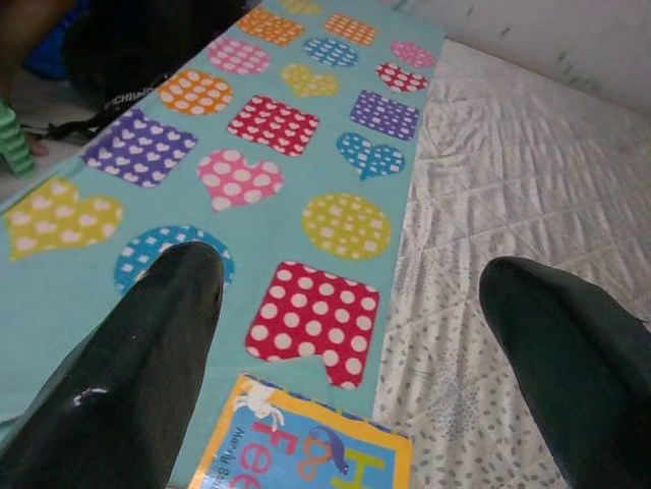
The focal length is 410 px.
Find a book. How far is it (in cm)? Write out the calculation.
Pixel: (305, 452)
Edges: (214, 431), (392, 431)
Apparent span = 392 − 214 = 178 px
Physical span ≈ 17.1 cm
Depth = focal length × physical span / apparent span = 410 × 17.1 / 178 = 39.4 cm
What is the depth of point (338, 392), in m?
0.434
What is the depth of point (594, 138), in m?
1.021
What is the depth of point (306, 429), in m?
0.393
